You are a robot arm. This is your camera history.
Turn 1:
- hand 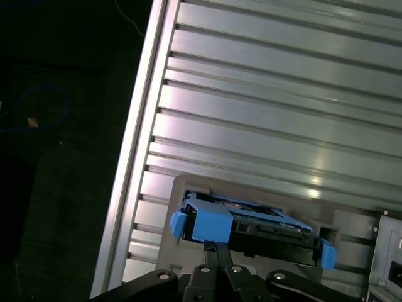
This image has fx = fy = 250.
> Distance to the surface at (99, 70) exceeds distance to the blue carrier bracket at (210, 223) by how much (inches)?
40
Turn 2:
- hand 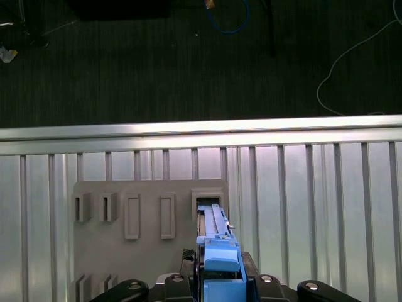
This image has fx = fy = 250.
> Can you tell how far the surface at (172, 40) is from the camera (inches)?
47
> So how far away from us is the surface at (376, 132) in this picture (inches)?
14
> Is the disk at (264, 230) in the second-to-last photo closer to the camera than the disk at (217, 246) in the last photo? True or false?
false
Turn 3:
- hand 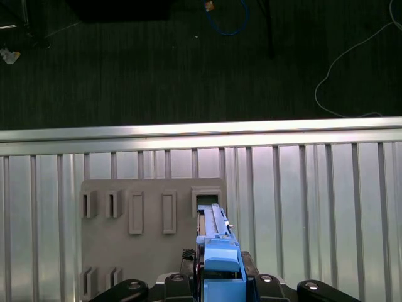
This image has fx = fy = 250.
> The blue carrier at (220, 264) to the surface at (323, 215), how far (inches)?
12
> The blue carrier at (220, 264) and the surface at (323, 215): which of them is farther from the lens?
surface at (323, 215)
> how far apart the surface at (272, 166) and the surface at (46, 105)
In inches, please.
48
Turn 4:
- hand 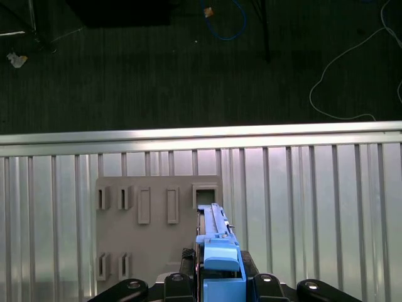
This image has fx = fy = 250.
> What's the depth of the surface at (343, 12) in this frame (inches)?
50
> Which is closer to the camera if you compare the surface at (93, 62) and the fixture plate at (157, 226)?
fixture plate at (157, 226)
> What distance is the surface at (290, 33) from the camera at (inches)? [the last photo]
49
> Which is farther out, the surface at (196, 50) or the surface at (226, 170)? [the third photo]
surface at (196, 50)
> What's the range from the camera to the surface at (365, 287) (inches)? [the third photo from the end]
13
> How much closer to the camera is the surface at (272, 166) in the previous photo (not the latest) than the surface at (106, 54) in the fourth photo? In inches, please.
34
